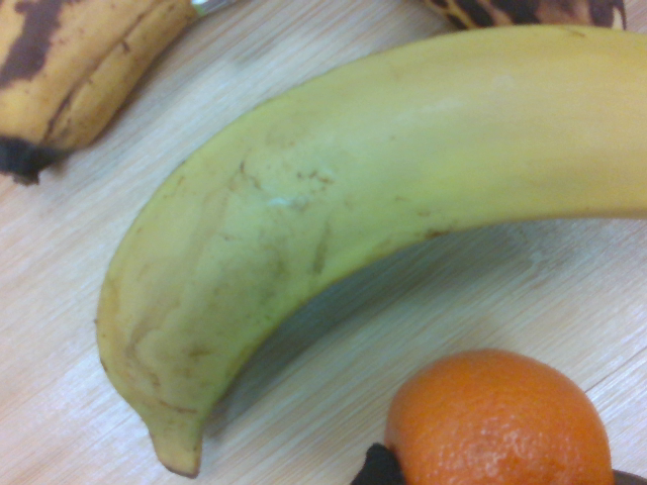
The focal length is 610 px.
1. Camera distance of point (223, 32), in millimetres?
Around 148 millimetres.
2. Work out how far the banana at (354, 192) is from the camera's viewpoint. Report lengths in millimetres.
Around 112 millimetres.
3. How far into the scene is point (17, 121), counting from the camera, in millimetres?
Around 127 millimetres.
